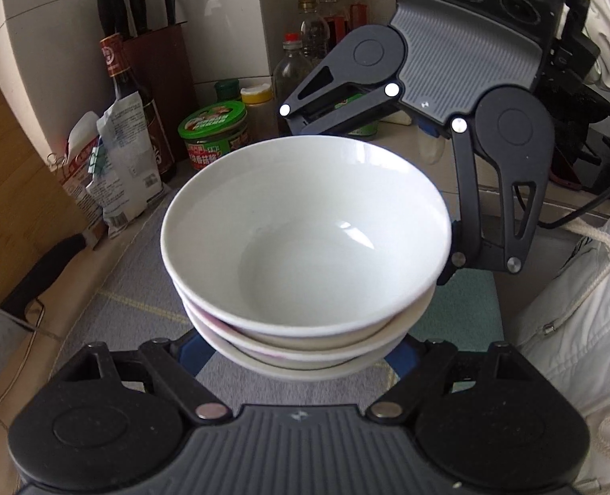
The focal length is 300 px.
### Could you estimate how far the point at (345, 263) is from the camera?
Roughly 13.8 cm

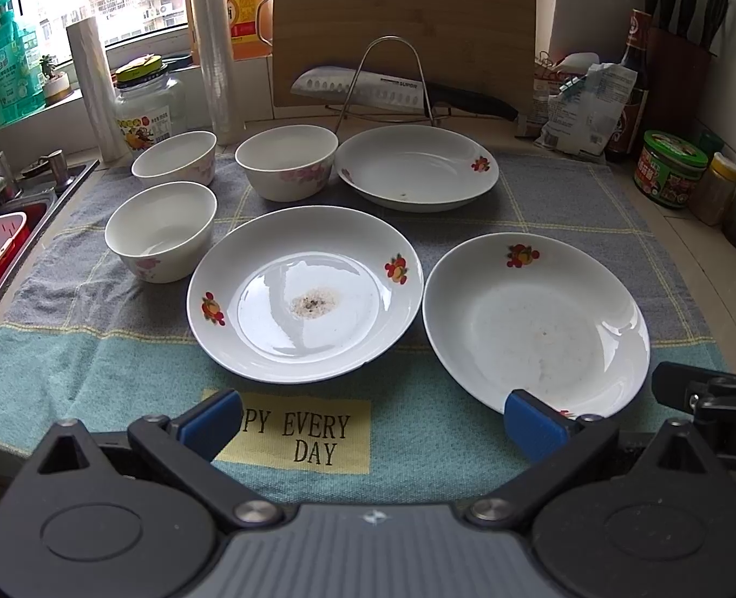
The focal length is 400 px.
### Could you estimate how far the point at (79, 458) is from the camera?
Roughly 7.3 cm

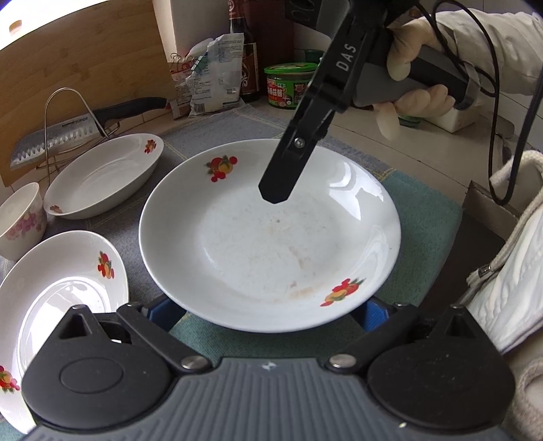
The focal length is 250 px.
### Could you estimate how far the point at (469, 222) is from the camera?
Roughly 26.7 cm

